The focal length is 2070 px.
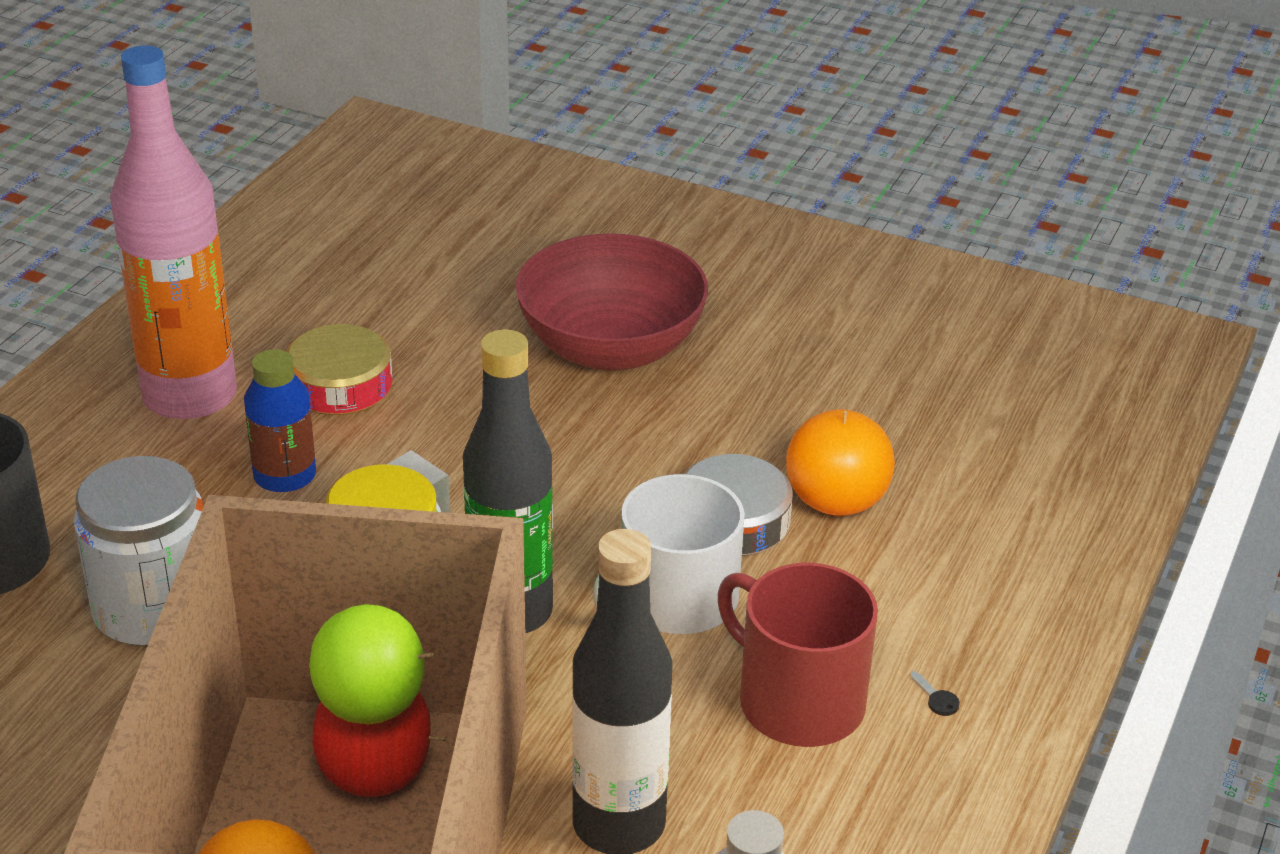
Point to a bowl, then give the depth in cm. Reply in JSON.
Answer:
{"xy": [611, 299], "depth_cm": 176.7}

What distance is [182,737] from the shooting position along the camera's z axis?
1.242 metres

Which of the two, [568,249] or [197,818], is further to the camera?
[568,249]

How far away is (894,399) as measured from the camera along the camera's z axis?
5.517 feet

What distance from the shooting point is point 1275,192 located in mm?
3359

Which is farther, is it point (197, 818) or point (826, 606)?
point (826, 606)

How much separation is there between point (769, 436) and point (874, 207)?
171.7 cm

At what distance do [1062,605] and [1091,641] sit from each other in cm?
4.0

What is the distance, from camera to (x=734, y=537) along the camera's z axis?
4.682 feet

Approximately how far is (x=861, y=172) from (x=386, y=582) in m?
2.189

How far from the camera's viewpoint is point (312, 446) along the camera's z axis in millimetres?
1572

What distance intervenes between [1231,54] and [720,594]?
265.7 cm

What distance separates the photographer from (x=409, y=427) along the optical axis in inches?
64.53

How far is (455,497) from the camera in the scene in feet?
5.157

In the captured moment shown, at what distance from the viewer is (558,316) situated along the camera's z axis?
1744 millimetres

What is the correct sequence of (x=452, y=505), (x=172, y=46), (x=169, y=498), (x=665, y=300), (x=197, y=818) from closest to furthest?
(x=197, y=818)
(x=169, y=498)
(x=452, y=505)
(x=665, y=300)
(x=172, y=46)

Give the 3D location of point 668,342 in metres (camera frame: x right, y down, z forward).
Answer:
(0.023, -0.068, 1.659)

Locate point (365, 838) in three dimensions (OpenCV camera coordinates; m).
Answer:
(-0.173, 0.259, 1.300)
